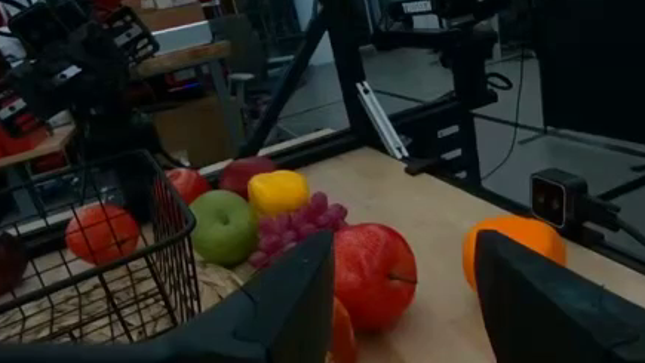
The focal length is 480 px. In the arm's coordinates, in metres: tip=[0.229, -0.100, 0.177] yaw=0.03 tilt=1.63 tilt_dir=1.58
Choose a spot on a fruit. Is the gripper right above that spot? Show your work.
Fruit: at (374, 276)
Going straight down, the gripper lands: below the image
Error right in the image ≈ -0.030 m
Error up in the image ≈ 0.220 m
Image right, in the arm's axes = (cos(yaw), sin(yaw)) = (cos(0.03), sin(0.03)) = (1.000, 0.030)
Image up, in the arm's axes = (-sin(yaw), cos(yaw)) = (-0.030, 1.000)
Move = error right * image right + error up * image up = -0.030 * (1.000, 0.030) + 0.220 * (-0.030, 1.000) = (-0.037, 0.219) m
Goal = tip + move = (0.229, -0.100) + (-0.037, 0.219) = (0.192, 0.119) m
Length of the move = sqrt((-0.037)^2 + 0.219^2) = 0.222 m
Lined up (within 0.02 m)? 0.222 >= 0.02, so no
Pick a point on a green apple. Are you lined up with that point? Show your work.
Green apple: at (226, 228)
Going straight down, the gripper lands: below the image
Error right in the image ≈ -0.186 m
Error up in the image ≈ 0.367 m
Image right, in the arm's axes = (cos(yaw), sin(yaw)) = (cos(0.03), sin(0.03)) = (1.000, 0.030)
Image up, in the arm's axes = (-sin(yaw), cos(yaw)) = (-0.030, 1.000)
Move = error right * image right + error up * image up = -0.186 * (1.000, 0.030) + 0.367 * (-0.030, 1.000) = (-0.197, 0.361) m
Goal = tip + move = (0.229, -0.100) + (-0.197, 0.361) = (0.032, 0.261) m
Length of the move = sqrt((-0.197)^2 + 0.361^2) = 0.411 m
Lined up (within 0.02 m)? 0.411 >= 0.02, so no
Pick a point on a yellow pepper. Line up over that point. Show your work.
Yellow pepper: at (279, 191)
Going straight down, the gripper lands: below the image
Error right in the image ≈ -0.134 m
Error up in the image ≈ 0.415 m
Image right, in the arm's axes = (cos(yaw), sin(yaw)) = (cos(0.03), sin(0.03)) = (1.000, 0.030)
Image up, in the arm's axes = (-sin(yaw), cos(yaw)) = (-0.030, 1.000)
Move = error right * image right + error up * image up = -0.134 * (1.000, 0.030) + 0.415 * (-0.030, 1.000) = (-0.146, 0.411) m
Goal = tip + move = (0.229, -0.100) + (-0.146, 0.411) = (0.083, 0.311) m
Length of the move = sqrt((-0.146)^2 + 0.411^2) = 0.436 m
Lined up before the move (within 0.02 m)? 0.436 >= 0.02, so no
